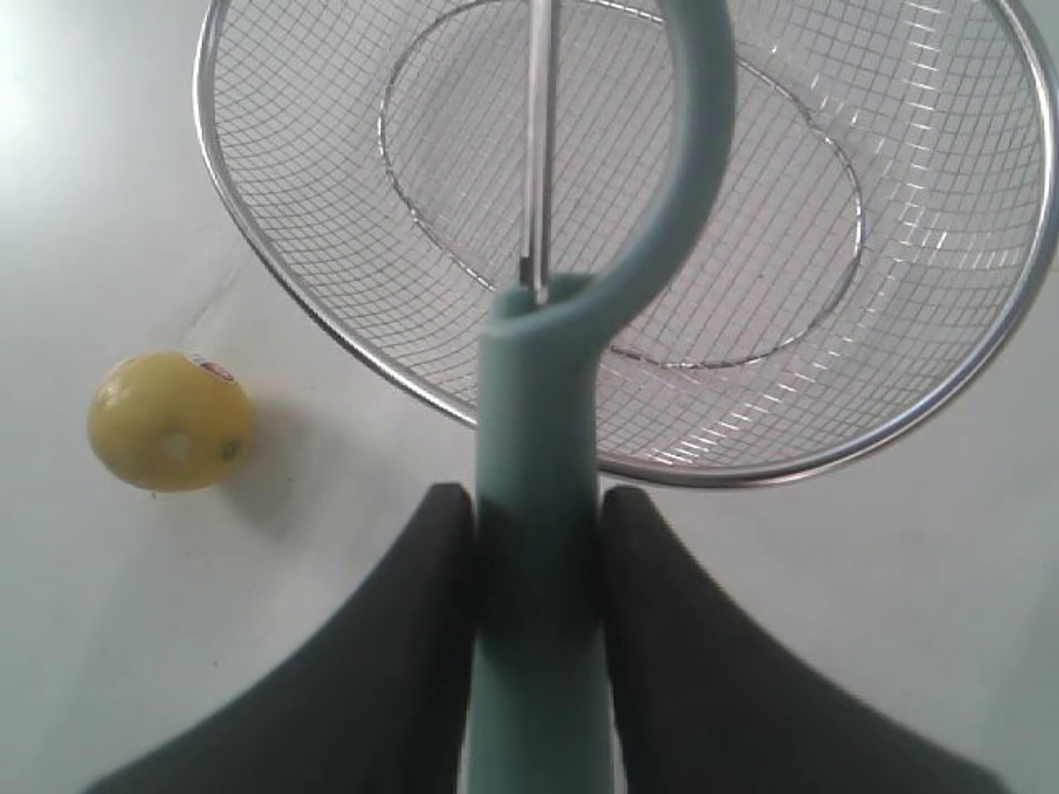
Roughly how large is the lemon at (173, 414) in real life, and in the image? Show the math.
Physical size ≈ 5.3 cm
Edges: (149, 490), (192, 359)
Size in pixels = √((192 − 149)² + (490 − 359)²) = 138 px
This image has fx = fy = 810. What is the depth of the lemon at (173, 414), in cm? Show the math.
Depth = focal length × physical size ÷ size in pixels = 810 × 5.3 ÷ 138 = 31.1 cm
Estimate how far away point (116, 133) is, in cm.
40.8
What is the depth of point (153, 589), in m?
0.354
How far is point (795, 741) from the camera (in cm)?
6.4
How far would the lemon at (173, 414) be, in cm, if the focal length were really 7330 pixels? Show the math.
Depth = focal length × physical size ÷ size in pixels = 7330 × 5.3 ÷ 138 = 281.5 cm
